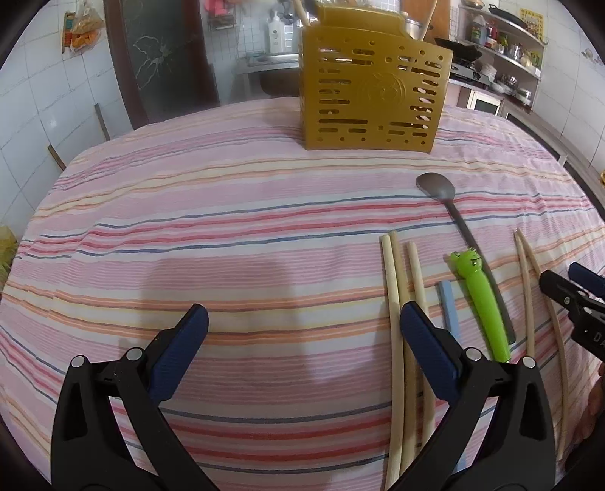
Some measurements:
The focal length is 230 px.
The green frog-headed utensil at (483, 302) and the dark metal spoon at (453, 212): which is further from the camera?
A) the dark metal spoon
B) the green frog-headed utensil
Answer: A) the dark metal spoon
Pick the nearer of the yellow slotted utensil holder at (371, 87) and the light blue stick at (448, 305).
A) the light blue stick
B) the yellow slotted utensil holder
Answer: A) the light blue stick
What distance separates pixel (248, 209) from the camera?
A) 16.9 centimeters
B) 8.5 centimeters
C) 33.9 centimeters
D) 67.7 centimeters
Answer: A) 16.9 centimeters
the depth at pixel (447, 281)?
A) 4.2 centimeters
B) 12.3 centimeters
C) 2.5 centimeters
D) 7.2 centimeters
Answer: B) 12.3 centimeters
